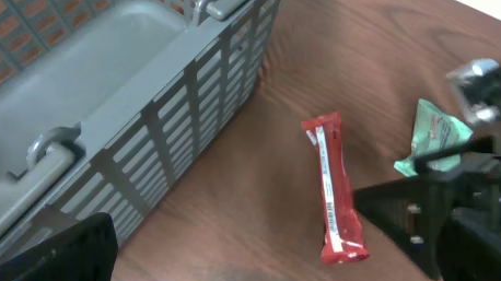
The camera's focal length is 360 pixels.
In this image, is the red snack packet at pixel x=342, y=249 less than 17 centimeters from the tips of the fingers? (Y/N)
N.

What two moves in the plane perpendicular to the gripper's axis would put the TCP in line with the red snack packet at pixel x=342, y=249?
Right by 7.2 centimeters, down by 22.8 centimeters.

